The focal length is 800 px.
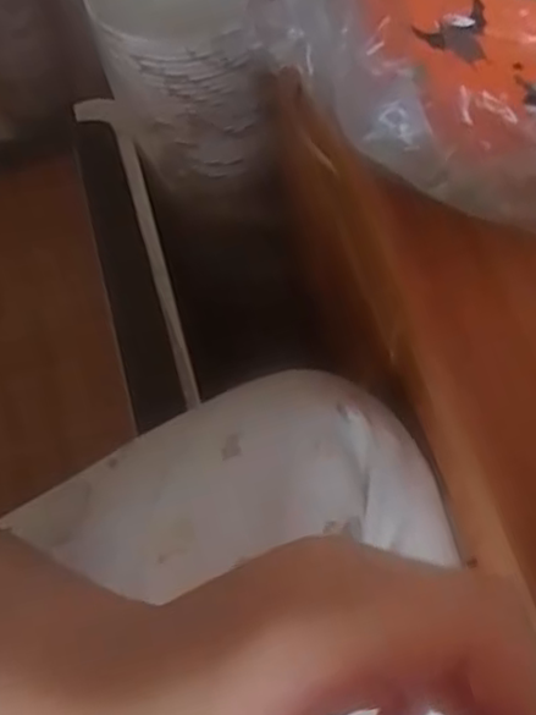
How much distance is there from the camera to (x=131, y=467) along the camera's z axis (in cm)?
49.5

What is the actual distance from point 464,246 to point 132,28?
461 millimetres

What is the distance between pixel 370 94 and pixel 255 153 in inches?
20.56

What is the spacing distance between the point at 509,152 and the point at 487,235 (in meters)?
0.059

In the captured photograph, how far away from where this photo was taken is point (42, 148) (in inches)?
32.43

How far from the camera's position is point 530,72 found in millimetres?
290

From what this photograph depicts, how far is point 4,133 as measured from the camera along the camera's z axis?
0.876 m

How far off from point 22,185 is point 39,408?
0.223 metres

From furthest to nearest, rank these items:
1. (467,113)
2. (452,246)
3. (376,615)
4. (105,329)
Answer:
(105,329) → (452,246) → (467,113) → (376,615)

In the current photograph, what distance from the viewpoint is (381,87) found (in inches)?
12.84

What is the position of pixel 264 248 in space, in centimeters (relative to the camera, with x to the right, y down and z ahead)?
(-0.1, -13.2, 96.0)

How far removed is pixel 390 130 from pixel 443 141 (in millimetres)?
23

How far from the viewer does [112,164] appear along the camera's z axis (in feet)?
2.977

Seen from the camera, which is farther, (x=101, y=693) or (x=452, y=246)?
(x=452, y=246)

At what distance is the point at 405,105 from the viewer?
0.325m

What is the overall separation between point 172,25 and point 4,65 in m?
0.213

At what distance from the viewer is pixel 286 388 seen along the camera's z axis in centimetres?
48.7

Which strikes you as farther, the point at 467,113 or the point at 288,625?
the point at 467,113

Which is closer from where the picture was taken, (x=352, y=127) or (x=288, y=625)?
(x=288, y=625)

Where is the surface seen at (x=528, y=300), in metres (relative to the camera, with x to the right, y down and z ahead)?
(0.127, -0.028, 0.373)

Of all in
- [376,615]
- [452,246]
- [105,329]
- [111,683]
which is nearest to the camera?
[376,615]

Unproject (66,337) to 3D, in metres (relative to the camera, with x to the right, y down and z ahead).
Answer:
(-0.182, -0.019, 0.760)

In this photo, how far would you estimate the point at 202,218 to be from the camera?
0.909 meters
